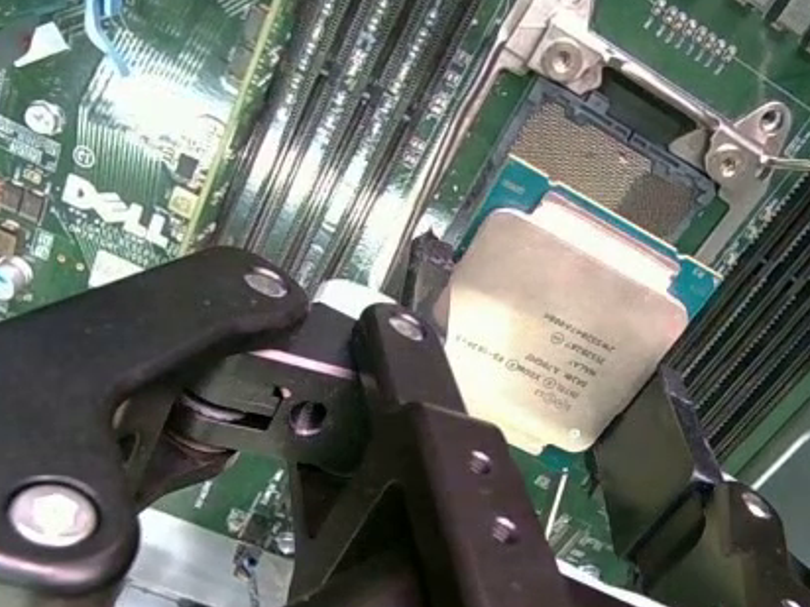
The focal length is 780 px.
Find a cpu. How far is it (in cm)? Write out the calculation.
Pixel: (565, 327)
Edge pixels: (454, 265), (648, 376)
Apparent size = √((648 − 454)² + (376 − 265)²) = 224 px
Actual size ≈ 4.3 cm
Distance from the camera = focal length × actual size ÷ apparent size = 780 × 4.3 ÷ 224 = 15.0 cm
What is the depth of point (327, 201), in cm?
18.9
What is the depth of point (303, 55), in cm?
17.1
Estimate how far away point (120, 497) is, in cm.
6.5
